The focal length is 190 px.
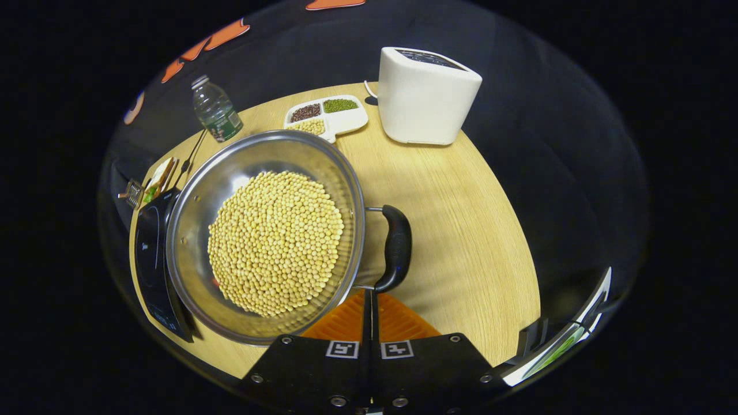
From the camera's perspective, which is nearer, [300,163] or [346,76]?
[300,163]

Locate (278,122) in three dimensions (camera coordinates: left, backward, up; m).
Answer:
(0.195, -0.314, 0.217)

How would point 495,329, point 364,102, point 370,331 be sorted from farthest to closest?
point 364,102 > point 495,329 > point 370,331

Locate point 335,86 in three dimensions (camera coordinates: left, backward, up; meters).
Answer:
(0.098, -0.400, 0.403)

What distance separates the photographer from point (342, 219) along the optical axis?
20.0cm

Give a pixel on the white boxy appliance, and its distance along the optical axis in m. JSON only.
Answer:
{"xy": [426, 95], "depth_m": 0.172}

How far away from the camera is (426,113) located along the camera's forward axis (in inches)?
7.81

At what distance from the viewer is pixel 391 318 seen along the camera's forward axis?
0.09m

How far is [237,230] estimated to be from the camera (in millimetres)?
196

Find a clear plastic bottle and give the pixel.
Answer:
(216,115)

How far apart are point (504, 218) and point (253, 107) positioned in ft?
2.20

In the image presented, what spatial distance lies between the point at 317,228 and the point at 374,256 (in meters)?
0.07

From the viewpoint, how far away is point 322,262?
0.594 feet

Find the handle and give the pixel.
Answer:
(396,248)

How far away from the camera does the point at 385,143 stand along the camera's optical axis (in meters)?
0.27

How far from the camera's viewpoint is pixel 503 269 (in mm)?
180

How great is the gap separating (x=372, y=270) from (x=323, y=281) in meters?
0.05

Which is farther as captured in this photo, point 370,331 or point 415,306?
point 415,306

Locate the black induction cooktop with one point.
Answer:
(151, 253)

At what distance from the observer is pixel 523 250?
0.19 m

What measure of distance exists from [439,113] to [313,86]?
44.9 cm
